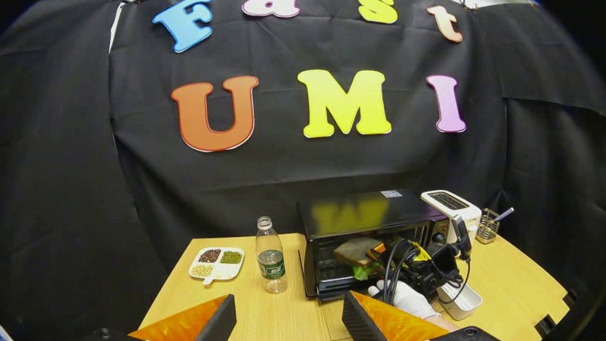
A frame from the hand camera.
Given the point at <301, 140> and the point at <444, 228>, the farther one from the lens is the point at <301, 140>.
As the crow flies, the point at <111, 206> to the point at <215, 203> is 384 mm.
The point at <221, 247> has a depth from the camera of 623 mm.
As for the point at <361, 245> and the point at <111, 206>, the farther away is the point at <111, 206>.
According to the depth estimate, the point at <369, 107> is 790 mm from the camera.
